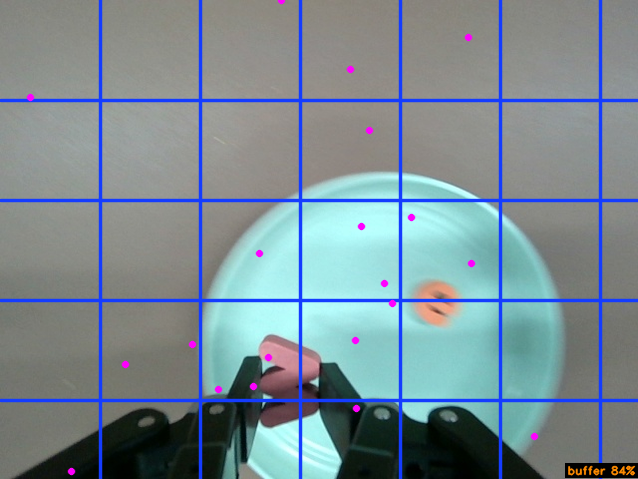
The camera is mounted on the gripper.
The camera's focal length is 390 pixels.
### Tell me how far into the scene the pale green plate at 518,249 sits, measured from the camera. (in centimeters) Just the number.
21.1

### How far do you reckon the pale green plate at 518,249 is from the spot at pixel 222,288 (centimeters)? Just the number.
16.2

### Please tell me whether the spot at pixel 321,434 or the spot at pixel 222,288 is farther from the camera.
spot at pixel 321,434

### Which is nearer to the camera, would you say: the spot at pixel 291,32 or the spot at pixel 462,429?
spot at pixel 462,429

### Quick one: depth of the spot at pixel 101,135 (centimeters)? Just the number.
21.9

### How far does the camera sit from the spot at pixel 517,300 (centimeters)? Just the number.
22.3

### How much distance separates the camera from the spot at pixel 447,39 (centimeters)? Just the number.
22.0

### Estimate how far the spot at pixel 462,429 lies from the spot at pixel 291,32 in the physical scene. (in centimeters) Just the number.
21.0

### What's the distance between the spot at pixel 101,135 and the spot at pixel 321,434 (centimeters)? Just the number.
22.1

